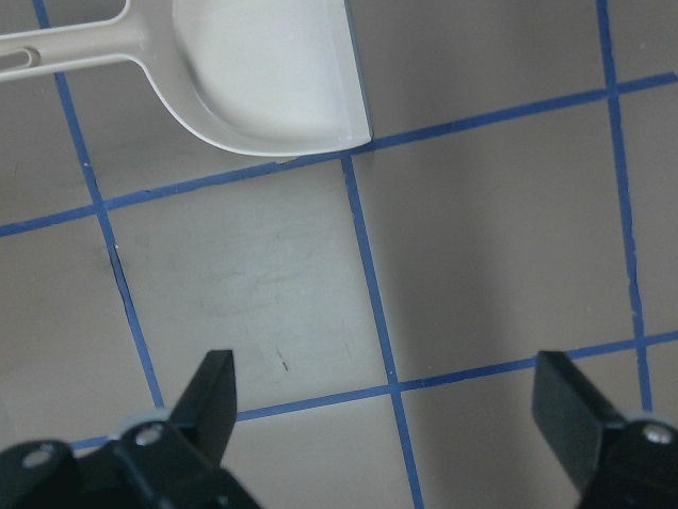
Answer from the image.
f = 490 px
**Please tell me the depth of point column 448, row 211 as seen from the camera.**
0.454 m.

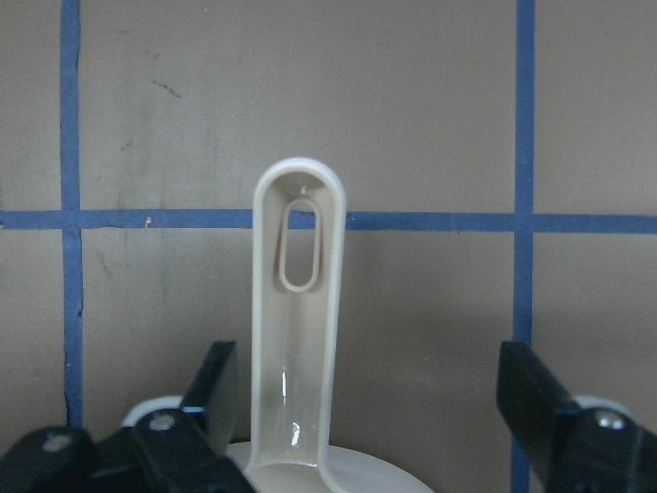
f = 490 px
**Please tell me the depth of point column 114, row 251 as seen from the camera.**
0.256 m.

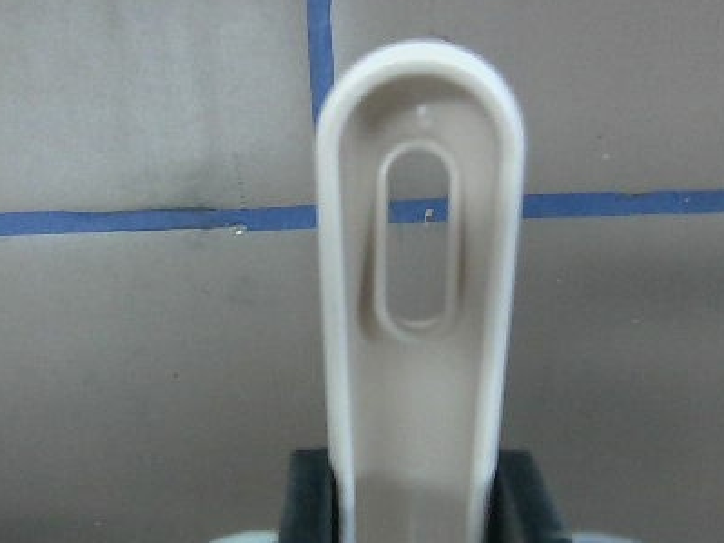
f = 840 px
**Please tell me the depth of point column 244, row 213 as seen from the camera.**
0.356 m.

